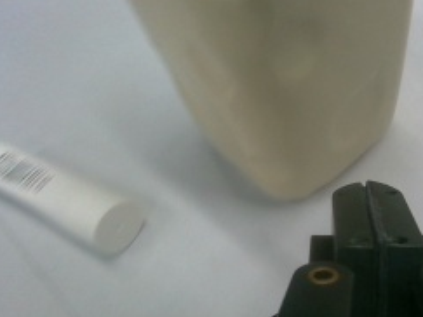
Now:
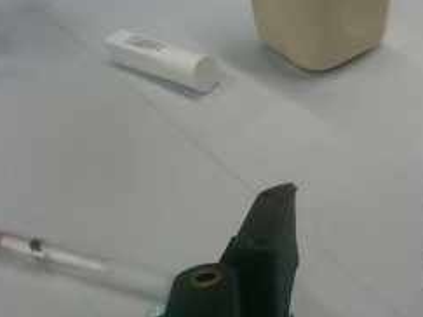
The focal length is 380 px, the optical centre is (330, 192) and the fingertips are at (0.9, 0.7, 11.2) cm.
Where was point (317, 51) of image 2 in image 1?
[292, 181]
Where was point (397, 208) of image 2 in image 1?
out of view
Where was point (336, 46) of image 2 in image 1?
[320, 167]
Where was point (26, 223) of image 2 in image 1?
out of view
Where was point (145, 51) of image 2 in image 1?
[17, 191]
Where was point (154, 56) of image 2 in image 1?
[31, 202]
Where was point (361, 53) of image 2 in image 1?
[360, 155]
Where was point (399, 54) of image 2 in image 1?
[414, 143]
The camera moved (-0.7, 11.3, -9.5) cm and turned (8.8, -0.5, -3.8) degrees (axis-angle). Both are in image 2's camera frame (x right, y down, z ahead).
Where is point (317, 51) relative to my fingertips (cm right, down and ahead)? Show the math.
Match in image 1: (292, 181)
Lens distortion: small
Corrected for the turn = (292, 181) rotated by (-8.8, 0.5, 3.8) degrees = (294, 237)
Disparity in y = 237 - 51 = 186 px
Pixels from centre = 237 - 192 = 45 px
Depth = (focal length · move down - pixels from centre · move ahead) / disparity = (380 · 11.3 - 45 · (-9.5)) / 186 = (4294 - (-427.5)) / 186 = 4721.5 / 186 = 25.4 cm
Right of the camera = (x - centre x) · depth / focal length = (317 - 330) · 25.4 / 380 = -0.9 cm
Down from the camera = (y - centre y) · depth / focal length = (51 - 192) · 25.4 / 380 = -9.4 cm
From the fingertips = (right, down, depth) - fingertips = (-0.9, -9.4, 25.4) - (0.9, 0.7, 11.2) = (-1.8, -10.1, 14.2) cm
Between the fingers? no
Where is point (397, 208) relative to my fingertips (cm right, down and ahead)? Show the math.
Match in image 1: out of view, so can't triangulate
Depth ≈ 19.8 cm
Right of the camera = (x - centre x) · depth / focal length = (397 - 330) · 19.8 / 380 = 3.5 cm
Down from the camera = (y - centre y) · depth / focal length = (208 - 192) · 19.8 / 380 = 0.8 cm
From the fingertips = (right, down, depth) - fingertips = (3.5, 0.8, 19.8) - (0.9, 0.7, 11.2) = (2.6, 0.1, 8.6) cm
Between the fingers? no
